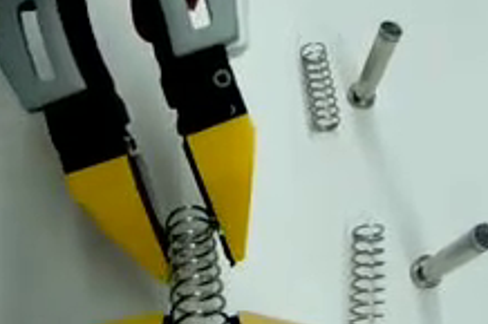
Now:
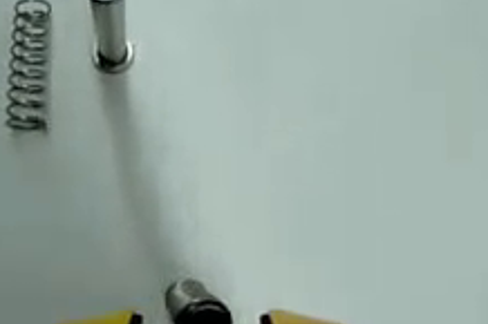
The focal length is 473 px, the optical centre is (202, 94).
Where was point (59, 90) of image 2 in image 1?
[390, 304]
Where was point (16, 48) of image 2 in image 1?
[359, 269]
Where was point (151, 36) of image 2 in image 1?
hidden
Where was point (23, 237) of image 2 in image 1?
out of view
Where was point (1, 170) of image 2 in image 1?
out of view
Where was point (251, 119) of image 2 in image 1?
out of view
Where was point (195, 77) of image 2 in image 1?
[486, 291]
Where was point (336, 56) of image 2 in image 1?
out of view
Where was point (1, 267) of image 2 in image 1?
out of view
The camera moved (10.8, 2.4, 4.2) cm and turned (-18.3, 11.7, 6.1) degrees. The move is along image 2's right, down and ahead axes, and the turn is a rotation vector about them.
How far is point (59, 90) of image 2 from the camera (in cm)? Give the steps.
Match in image 1: (390, 304)
Lens distortion: too large to triangulate
Depth by eye: about 18.4 cm
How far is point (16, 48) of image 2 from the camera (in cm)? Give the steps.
Match in image 1: (359, 269)
Lens distortion: too large to triangulate
Depth by eye: about 18.7 cm
